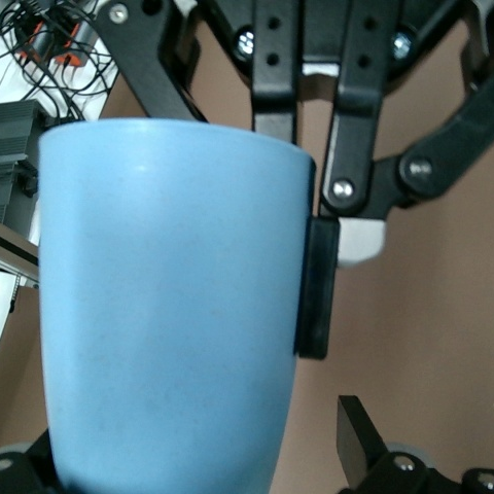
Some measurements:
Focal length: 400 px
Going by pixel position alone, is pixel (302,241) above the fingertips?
yes

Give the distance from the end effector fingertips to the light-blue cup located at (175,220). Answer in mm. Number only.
103

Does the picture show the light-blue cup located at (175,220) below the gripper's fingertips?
no

